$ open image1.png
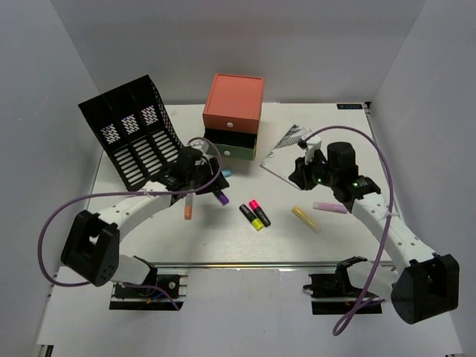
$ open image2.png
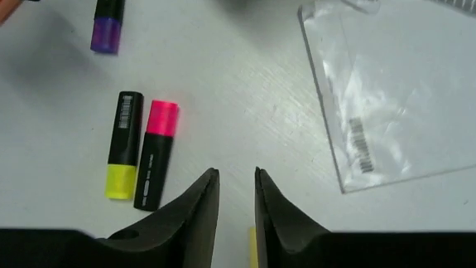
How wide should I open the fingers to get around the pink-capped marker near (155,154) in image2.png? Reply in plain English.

Probably around 0.028 metres.

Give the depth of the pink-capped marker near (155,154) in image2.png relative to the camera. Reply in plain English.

0.305 metres, roughly.

